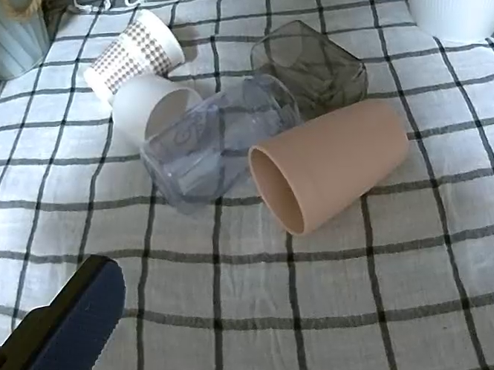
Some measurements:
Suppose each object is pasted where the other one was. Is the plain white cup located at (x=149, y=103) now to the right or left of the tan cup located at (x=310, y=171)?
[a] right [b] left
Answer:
[a] right
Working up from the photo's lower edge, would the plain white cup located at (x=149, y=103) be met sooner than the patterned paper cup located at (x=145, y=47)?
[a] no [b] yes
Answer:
[b] yes
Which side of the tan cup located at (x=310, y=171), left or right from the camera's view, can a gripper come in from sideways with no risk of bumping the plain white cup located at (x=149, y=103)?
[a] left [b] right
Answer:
[b] right
